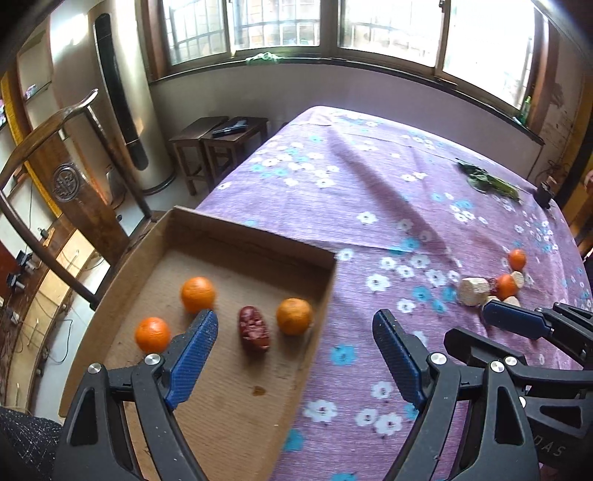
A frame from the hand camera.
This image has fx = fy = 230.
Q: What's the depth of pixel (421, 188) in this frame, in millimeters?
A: Estimated at 344 mm.
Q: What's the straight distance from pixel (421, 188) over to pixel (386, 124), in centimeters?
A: ~28.5 cm
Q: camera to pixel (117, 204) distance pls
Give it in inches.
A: Roughly 58.8 in from the viewpoint.
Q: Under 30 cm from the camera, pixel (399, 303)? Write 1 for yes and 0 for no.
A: 1
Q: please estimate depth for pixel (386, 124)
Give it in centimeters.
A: Roughly 51.1 cm from the viewpoint.
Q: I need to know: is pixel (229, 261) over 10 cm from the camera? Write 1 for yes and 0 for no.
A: 1
